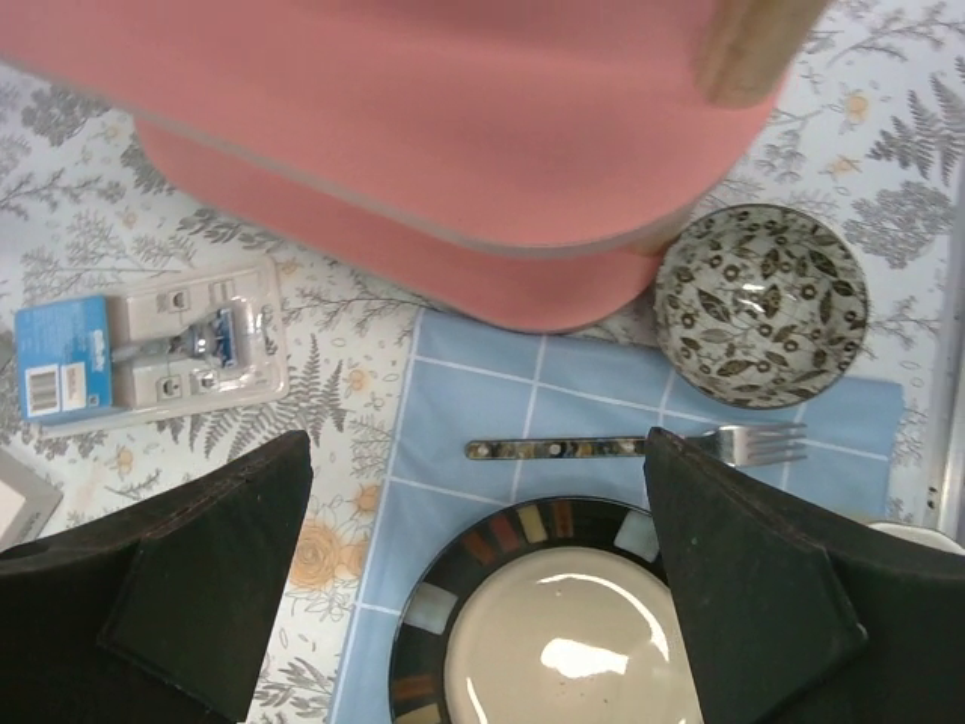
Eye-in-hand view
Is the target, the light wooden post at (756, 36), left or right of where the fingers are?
right
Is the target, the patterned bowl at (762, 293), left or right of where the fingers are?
right
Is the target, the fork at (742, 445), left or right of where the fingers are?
right
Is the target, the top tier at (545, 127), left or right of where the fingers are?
right
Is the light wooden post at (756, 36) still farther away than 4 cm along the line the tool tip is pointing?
yes
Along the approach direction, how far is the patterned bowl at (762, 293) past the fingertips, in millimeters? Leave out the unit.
195
